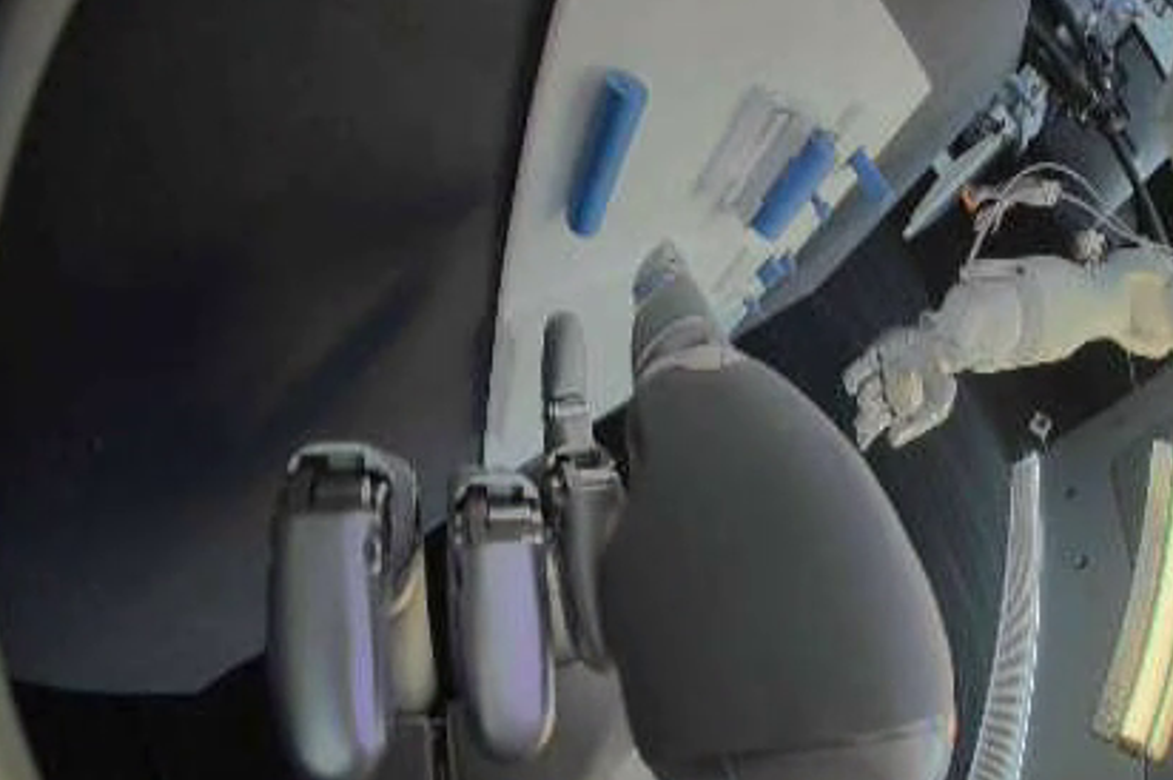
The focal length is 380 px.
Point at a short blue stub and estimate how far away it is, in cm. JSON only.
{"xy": [622, 103], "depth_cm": 10.0}
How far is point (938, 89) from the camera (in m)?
0.266
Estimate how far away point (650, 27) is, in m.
0.097
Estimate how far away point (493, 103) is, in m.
0.092
